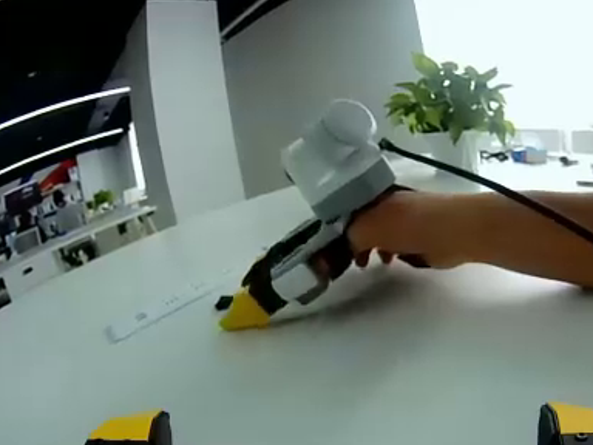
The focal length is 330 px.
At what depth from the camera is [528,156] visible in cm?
94.8

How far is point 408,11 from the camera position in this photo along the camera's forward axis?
203.2cm

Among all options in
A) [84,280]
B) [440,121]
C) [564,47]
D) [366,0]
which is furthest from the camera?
[366,0]

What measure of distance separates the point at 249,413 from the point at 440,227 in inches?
7.15

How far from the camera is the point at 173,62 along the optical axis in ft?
7.66

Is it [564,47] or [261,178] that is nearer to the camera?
[564,47]

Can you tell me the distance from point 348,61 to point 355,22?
360 millimetres

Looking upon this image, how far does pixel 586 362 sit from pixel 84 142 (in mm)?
6398

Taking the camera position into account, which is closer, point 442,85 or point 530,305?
point 530,305

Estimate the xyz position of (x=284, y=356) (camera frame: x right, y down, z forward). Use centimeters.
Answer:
(-1.0, 9.3, 21.7)

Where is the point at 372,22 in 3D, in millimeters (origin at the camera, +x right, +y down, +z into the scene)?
(541, -1647, 2252)

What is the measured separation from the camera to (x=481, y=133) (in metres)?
0.77

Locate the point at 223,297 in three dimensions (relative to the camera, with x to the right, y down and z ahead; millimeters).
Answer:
(-76, 74, 323)

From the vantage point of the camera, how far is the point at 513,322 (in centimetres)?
18.5

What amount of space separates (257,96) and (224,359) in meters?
3.48

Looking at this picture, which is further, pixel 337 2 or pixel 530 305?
pixel 337 2

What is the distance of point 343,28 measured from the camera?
2.44 m

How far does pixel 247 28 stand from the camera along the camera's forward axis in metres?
3.18

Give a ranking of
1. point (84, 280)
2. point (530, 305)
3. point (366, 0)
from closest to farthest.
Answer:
point (530, 305)
point (84, 280)
point (366, 0)

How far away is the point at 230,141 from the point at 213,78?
23.47 inches

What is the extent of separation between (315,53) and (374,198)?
289.1 cm

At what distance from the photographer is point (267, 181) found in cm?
361.1

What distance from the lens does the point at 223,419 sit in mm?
165
